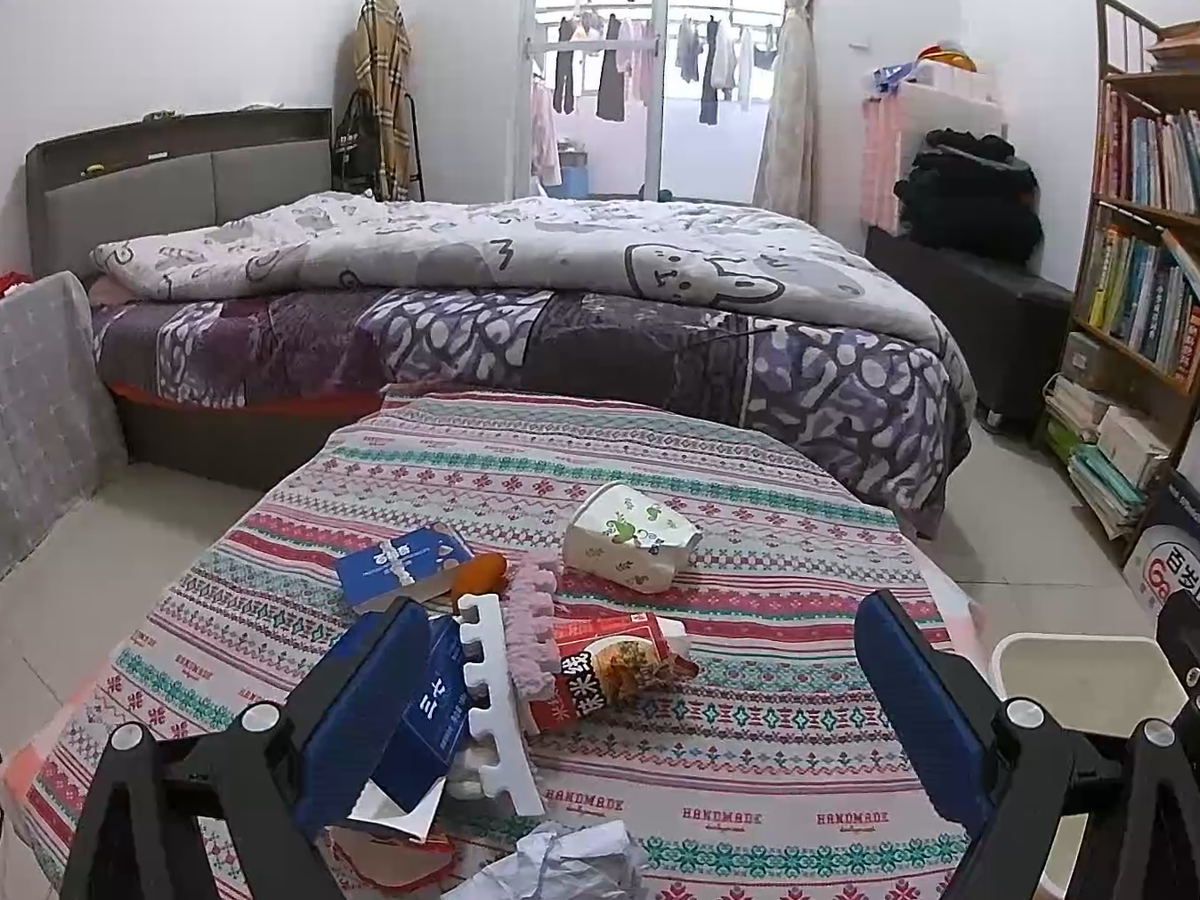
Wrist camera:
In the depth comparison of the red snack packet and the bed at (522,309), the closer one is the red snack packet.
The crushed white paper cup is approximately 3.4 inches in width.
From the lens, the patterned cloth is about 10.6 inches away.
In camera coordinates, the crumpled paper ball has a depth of 6.3 inches.
